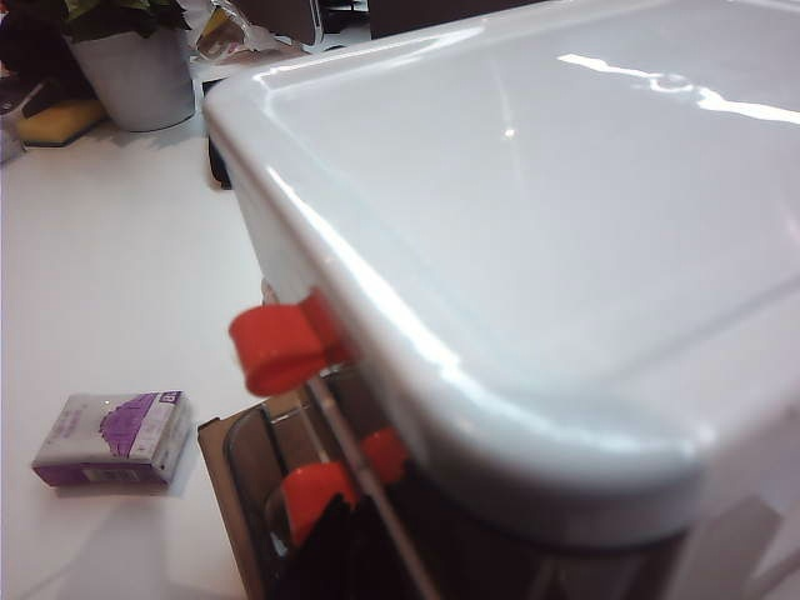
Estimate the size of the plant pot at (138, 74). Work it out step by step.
Actual span ≈ 13.9 cm
Edges: (126, 33), (142, 130)
Span in pixels = √((142 - 126)² + (130 - 33)²) = 98 px
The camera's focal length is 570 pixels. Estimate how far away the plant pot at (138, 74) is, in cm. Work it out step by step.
Distance from the camera = focal length · actual span / span in pixels = 570 · 13.9 / 98 = 80.8 cm
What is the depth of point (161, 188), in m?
0.67
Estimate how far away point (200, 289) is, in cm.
50.2
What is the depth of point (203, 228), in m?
0.59
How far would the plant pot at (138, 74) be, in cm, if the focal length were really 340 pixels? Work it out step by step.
Distance from the camera = focal length · actual span / span in pixels = 340 · 13.9 / 98 = 48.2 cm
